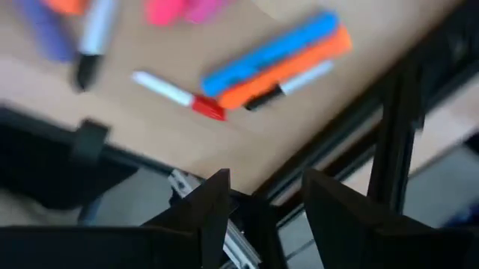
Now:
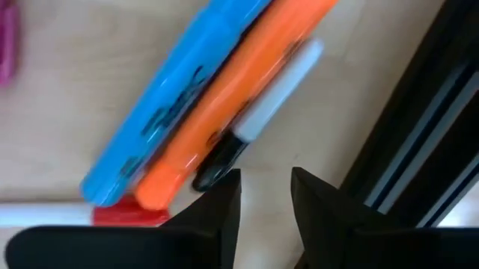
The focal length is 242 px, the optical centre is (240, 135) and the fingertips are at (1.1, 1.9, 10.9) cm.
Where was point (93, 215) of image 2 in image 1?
[193, 101]
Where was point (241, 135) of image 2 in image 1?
[284, 89]
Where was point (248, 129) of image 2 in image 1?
[288, 87]
